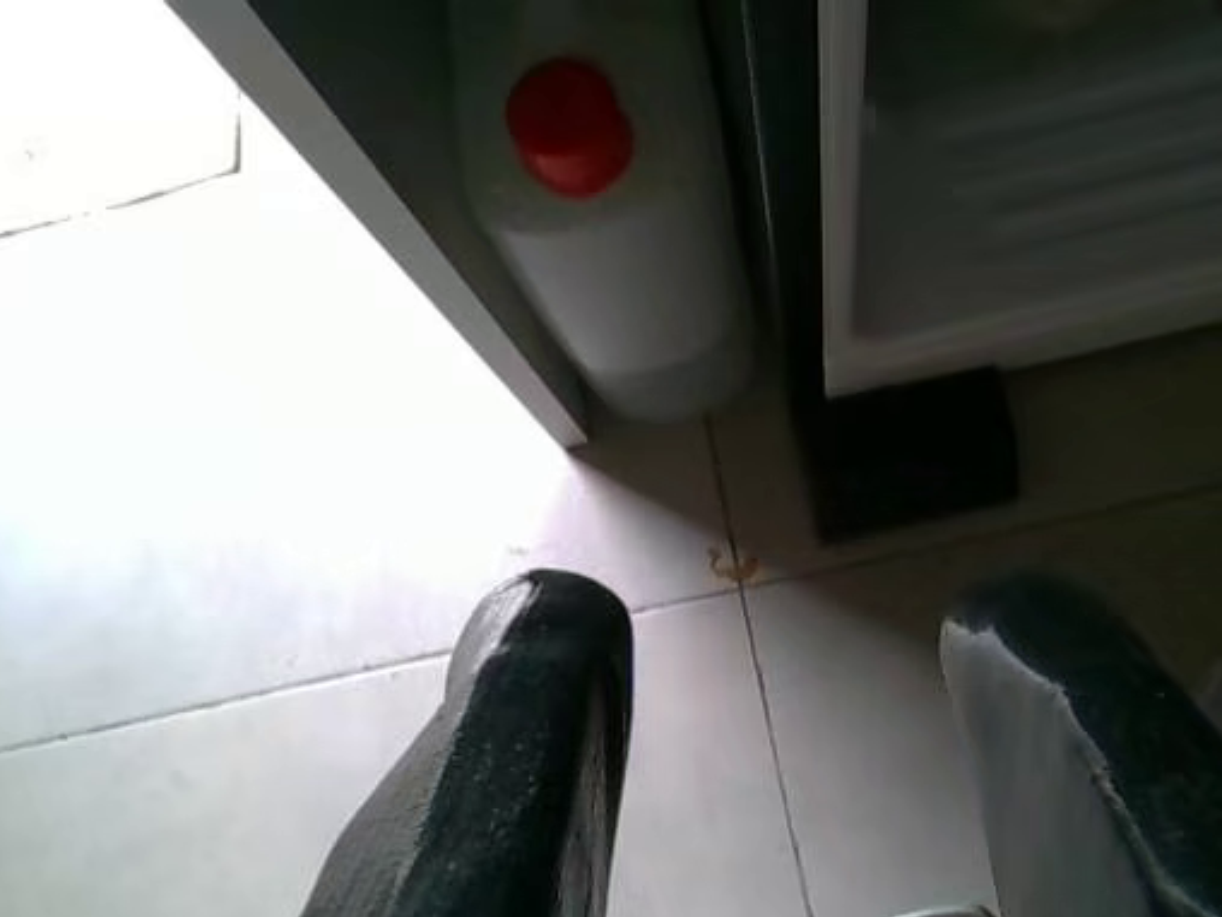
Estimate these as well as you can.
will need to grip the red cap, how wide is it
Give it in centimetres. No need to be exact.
4 centimeters, roughly.
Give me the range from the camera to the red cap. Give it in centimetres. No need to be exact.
Close to 35 centimeters.
